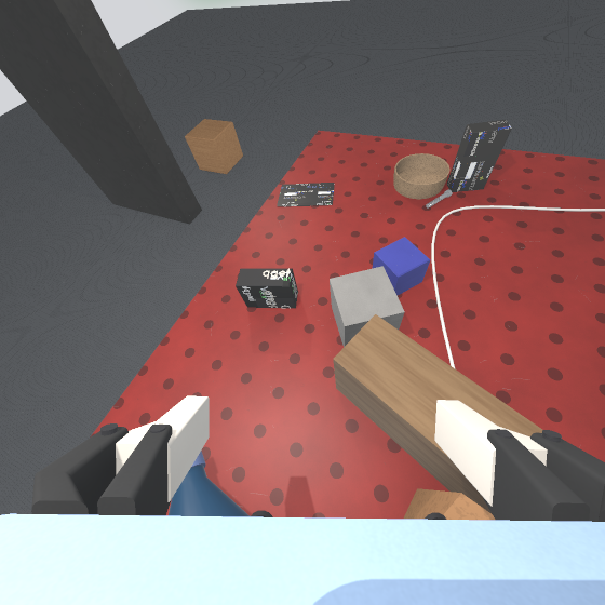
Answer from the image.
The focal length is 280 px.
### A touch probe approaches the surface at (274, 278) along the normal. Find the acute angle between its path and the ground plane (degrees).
90°

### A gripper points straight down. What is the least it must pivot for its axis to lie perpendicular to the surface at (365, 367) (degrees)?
0°

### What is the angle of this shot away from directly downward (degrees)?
33°

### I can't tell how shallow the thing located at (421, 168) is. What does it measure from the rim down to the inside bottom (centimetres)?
2.2cm

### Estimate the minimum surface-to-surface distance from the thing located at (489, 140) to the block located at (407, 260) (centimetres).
14.6cm

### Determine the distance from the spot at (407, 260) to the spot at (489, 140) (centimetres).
19.4cm

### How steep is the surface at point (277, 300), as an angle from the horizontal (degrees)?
90°

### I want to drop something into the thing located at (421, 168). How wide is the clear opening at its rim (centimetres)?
6.9cm

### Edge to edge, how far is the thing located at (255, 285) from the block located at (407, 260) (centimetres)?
9.1cm

